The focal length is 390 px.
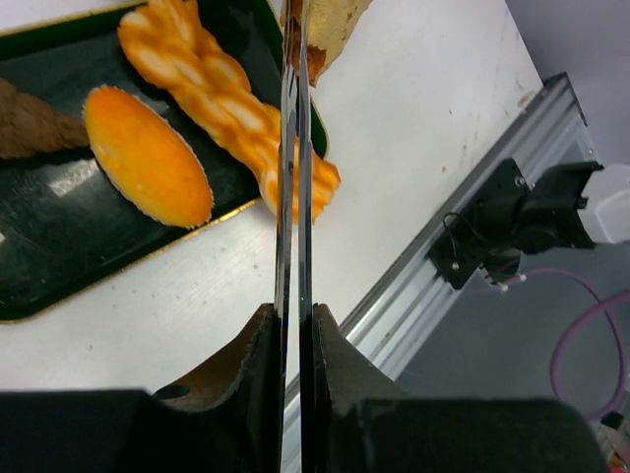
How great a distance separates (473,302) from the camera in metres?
0.515

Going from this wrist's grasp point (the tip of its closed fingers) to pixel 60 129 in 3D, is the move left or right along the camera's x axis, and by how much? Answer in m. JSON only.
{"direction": "left", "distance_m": 0.166}

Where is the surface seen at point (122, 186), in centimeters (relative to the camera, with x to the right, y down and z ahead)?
(-14.6, -3.9, 28.0)

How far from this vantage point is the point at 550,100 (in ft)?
1.931

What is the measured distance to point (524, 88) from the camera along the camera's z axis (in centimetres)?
56.3

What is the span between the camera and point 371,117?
43.4cm

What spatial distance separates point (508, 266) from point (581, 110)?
1.019 feet

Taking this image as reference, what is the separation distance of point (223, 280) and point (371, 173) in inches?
7.93

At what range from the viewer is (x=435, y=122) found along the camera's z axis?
0.480m

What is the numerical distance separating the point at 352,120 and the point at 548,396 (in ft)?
1.748

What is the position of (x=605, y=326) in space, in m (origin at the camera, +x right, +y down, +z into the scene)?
(0.512, 0.156, 0.682)

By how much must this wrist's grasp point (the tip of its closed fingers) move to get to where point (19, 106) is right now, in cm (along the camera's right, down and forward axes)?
(-17.8, -10.6, 8.5)

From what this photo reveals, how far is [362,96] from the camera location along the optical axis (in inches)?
16.82

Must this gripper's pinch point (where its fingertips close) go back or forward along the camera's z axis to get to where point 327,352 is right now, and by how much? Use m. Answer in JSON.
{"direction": "back", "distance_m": 0.054}

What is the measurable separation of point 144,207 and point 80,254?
0.227 ft

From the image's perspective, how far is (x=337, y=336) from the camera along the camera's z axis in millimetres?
106

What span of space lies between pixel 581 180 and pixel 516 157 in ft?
0.604

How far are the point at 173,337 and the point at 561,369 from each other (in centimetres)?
60.6

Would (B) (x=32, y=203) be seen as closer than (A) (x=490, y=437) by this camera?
No

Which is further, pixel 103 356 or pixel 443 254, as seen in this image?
pixel 443 254

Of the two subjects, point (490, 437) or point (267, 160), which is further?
point (267, 160)

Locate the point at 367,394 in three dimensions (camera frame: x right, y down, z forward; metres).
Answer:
(0.008, 0.028, 0.069)

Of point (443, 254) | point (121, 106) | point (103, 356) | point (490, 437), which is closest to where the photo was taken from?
point (490, 437)

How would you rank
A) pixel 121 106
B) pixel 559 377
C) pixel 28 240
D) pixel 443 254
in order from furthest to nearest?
1. pixel 559 377
2. pixel 443 254
3. pixel 28 240
4. pixel 121 106

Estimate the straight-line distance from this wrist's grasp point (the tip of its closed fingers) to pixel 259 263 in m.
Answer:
0.232

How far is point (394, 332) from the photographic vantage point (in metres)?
0.451

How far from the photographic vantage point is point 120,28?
0.953 ft
